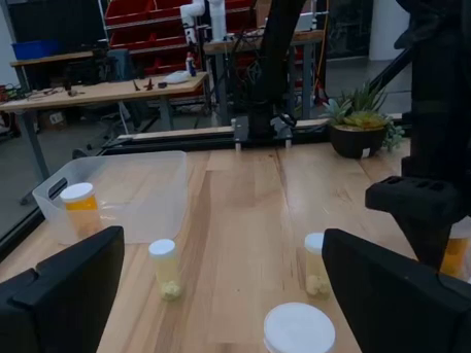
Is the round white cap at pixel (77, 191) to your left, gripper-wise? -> Yes.
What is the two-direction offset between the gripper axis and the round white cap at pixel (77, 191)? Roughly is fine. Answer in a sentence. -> It's 7 inches to the left and 4 inches down.
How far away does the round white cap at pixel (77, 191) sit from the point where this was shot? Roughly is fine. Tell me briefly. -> Roughly 18 inches.
